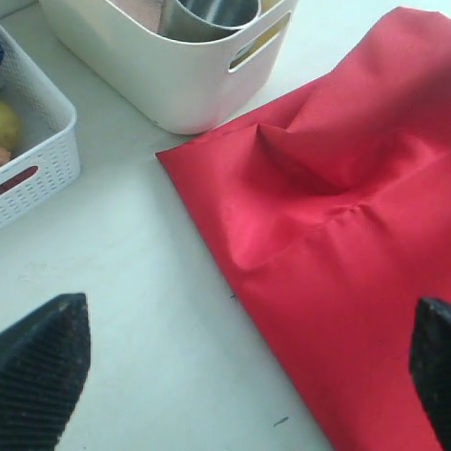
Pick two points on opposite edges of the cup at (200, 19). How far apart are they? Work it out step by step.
True size ≈ 7.4 cm
Edge pixels: (160, 19), (254, 19)
Apparent size = 254 - 160 = 94 px
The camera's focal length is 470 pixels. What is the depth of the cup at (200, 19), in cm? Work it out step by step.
Depth = focal length × true size / apparent size = 470 × 7.4 / 94 = 37.0 cm
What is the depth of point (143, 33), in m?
0.34
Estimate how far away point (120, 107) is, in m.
0.48
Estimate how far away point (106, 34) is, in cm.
39.3
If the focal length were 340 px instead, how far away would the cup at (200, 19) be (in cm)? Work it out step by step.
Depth = focal length × true size / apparent size = 340 × 7.4 / 94 = 26.8 cm
